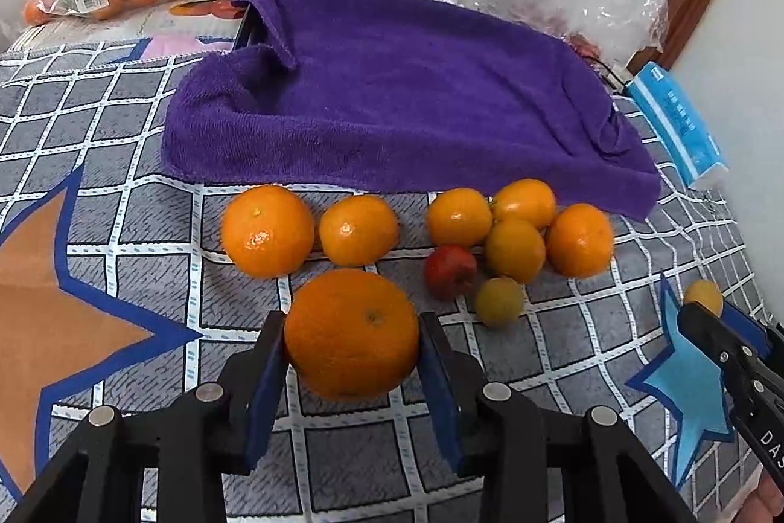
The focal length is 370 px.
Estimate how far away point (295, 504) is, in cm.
10.6
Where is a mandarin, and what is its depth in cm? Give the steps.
Location: (352, 324)
Edge pixels: (284, 336), (417, 332)
Size in pixels = sqrt((417 - 284)^2 + (336 - 332)^2) = 133 px
True size ≈ 3.7 cm
Distance from the camera = focal length * true size / size in pixels = 370 * 3.7 / 133 = 10.3 cm
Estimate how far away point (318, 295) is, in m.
0.104
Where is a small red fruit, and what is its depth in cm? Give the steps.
Location: (449, 267)
Edge pixels: (450, 244), (450, 301)
Size in pixels = 301 - 244 = 57 px
True size ≈ 2.6 cm
Distance from the camera = focal length * true size / size in pixels = 370 * 2.6 / 57 = 16.9 cm
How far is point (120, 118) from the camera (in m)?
0.196
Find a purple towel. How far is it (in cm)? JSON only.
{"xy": [373, 90], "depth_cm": 24.8}
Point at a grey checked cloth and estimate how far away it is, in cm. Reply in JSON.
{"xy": [352, 501], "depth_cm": 10.9}
